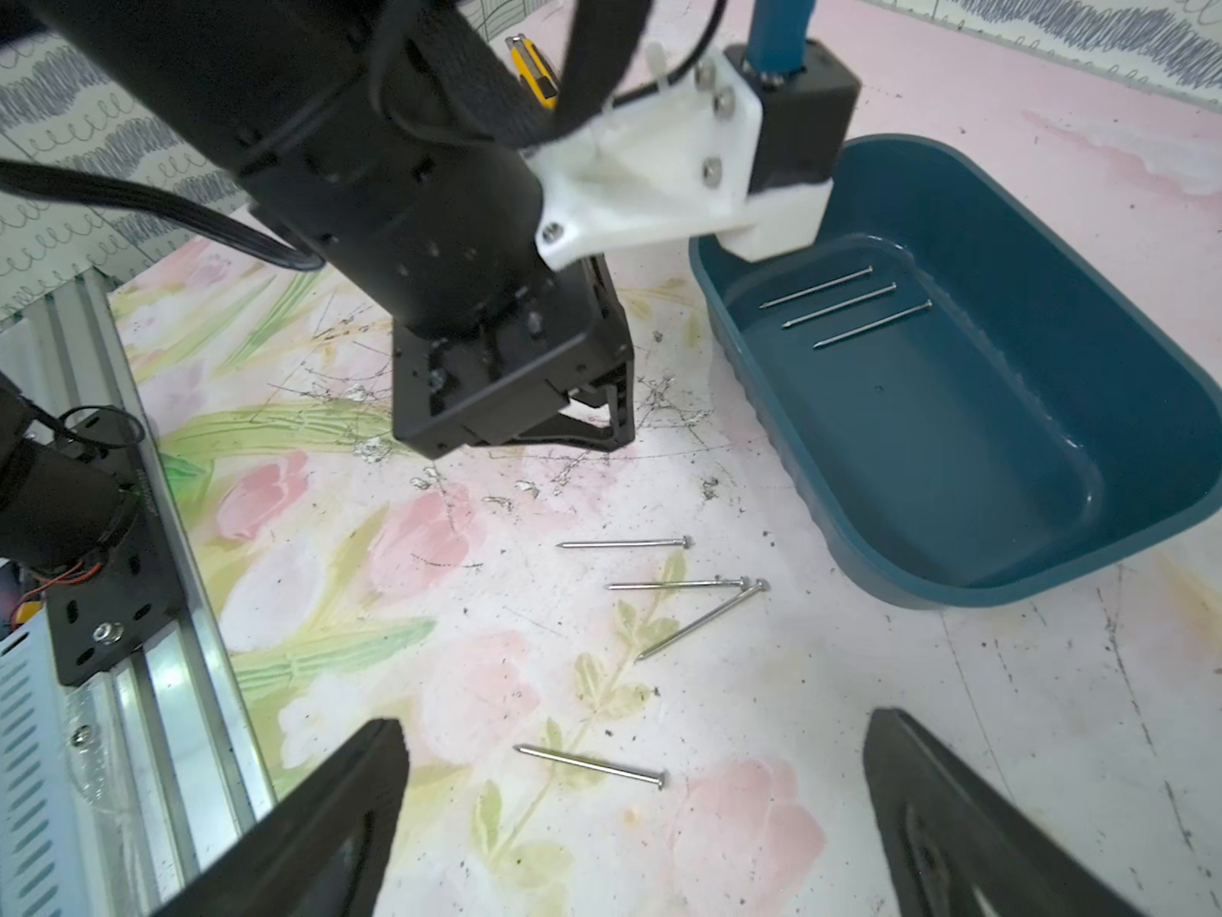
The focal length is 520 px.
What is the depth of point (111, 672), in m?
0.31
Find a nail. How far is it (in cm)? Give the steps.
Location: (527, 750)
Edges: (515, 750), (664, 781)
Size in pixels = √((664 - 515)² + (781 - 750)²) = 152 px
True size ≈ 7.3 cm
Depth = focal length · true size / size in pixels = 520 · 7.3 / 152 = 25.0 cm
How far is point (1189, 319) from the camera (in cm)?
29.6
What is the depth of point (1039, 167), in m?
0.37
